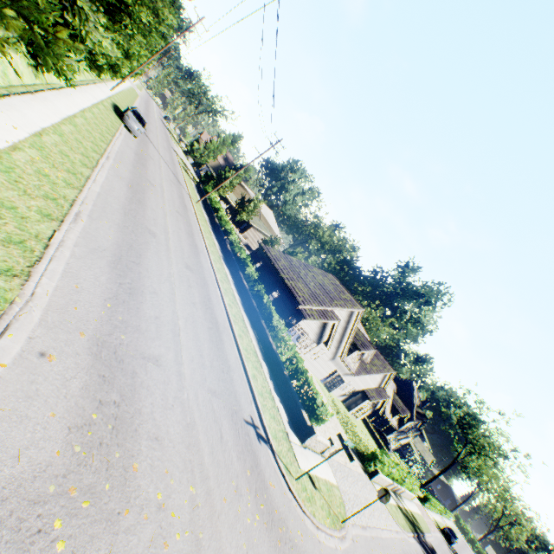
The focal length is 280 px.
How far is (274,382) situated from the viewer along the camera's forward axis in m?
15.4

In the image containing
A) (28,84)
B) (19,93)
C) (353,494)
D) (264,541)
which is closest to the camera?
(264,541)

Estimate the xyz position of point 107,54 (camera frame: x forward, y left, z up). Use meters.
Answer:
(16.72, 10.21, 13.40)

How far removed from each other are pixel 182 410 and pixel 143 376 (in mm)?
1379

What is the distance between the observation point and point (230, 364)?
38.6 ft

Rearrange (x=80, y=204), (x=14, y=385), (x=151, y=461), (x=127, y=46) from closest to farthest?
(x=14, y=385), (x=151, y=461), (x=80, y=204), (x=127, y=46)

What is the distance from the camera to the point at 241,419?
378 inches

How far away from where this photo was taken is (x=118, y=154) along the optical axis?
1669cm

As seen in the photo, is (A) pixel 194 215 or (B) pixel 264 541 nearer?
(B) pixel 264 541

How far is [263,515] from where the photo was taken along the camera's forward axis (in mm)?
7367

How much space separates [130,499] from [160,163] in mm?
29409

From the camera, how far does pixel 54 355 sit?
4902mm

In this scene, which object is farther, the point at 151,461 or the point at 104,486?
the point at 151,461

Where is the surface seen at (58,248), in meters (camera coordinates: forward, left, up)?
(6.92, 5.46, 0.72)

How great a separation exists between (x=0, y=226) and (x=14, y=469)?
465 centimetres

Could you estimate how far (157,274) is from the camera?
10.9m

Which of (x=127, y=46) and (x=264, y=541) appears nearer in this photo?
(x=264, y=541)

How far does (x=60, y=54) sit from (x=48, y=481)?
20.6 feet

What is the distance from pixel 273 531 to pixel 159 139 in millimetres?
45115

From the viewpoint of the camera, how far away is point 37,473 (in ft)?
12.2

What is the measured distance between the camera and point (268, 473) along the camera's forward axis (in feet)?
29.2

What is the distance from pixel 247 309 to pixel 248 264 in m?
5.86

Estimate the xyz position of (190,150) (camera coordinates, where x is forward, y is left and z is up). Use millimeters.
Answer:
(65375, 20328, 29929)
